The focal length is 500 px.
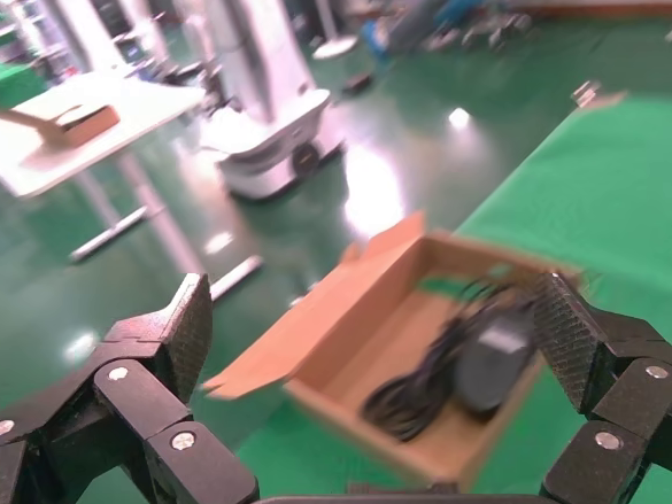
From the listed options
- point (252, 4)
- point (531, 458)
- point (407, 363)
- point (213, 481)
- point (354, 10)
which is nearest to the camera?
point (213, 481)

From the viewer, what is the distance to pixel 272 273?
2.08 metres

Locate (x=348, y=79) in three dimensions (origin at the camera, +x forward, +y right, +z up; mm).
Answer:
(3613, 92, 1239)

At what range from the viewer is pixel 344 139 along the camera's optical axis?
9.488ft

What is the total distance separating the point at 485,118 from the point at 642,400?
2.79 metres

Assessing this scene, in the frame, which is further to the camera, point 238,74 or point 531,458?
point 238,74

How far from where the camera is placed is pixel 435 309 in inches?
21.41

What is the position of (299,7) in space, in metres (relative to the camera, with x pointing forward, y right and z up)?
(4.614, -0.336, 2.246)

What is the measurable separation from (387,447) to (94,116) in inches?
57.03

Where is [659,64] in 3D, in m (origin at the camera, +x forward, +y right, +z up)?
(2.616, 1.714, 0.991)

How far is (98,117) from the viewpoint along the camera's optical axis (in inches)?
58.76

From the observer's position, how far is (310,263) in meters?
2.08

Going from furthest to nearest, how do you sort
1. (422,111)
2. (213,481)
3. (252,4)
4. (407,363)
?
1. (422,111)
2. (252,4)
3. (407,363)
4. (213,481)

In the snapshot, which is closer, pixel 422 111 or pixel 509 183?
pixel 509 183

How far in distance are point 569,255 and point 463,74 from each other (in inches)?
114.53

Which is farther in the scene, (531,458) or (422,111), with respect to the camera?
(422,111)

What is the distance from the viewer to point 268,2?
2.17 metres

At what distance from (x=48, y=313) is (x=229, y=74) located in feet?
4.44

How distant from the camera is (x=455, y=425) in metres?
0.44

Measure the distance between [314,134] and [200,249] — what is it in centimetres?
80.0

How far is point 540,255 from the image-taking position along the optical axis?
0.56 meters

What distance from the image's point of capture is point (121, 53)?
13.494ft

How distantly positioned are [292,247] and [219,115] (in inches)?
37.62
